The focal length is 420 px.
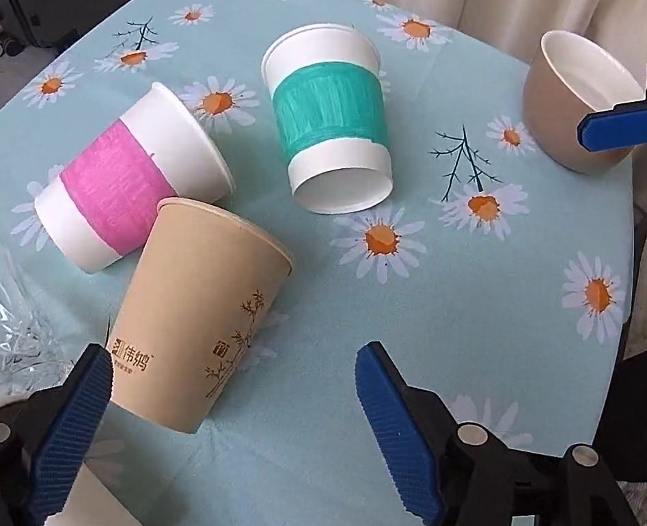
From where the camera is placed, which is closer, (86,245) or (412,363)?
(86,245)

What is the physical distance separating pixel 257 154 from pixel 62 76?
0.661 feet

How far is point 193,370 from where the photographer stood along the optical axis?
0.16m

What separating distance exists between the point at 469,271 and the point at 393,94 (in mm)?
144

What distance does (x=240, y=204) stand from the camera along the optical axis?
245 mm

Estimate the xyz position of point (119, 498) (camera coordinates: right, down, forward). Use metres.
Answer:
(-0.095, 0.120, 0.168)

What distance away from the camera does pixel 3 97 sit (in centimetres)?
84.0

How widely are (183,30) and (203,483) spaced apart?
34.9 centimetres

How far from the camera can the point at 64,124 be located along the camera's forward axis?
0.26m

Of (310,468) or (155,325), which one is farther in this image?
(310,468)

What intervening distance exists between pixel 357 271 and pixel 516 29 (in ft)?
2.68

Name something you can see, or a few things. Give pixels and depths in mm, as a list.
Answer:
- pink-sleeved cup (131, 189): 177 mm
- kraft paper cup (203, 316): 158 mm
- beige bowl (577, 104): 222 mm
- teal-sleeved cup (331, 126): 202 mm

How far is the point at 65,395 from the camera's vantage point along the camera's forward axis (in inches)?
3.08

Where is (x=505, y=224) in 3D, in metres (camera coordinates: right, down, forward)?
(0.120, -0.023, 0.256)

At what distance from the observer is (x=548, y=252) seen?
0.25 meters

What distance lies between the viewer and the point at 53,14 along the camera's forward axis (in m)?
0.75

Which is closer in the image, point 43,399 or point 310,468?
point 43,399

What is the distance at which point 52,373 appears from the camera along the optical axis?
0.519ft
